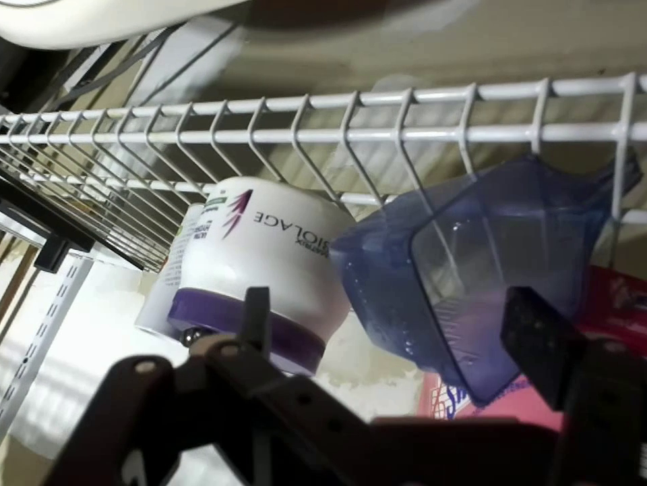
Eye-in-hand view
Of the two, the cup at column 385, row 291 and the surface at column 587, row 433, which is closest to the camera?

surface at column 587, row 433

Is the camera more than 100 cm away from the surface at column 1, row 386?

nope

How far does the surface at column 203, row 465 lie from the point of view of this shot (centimetres)? Just the number.

52.9

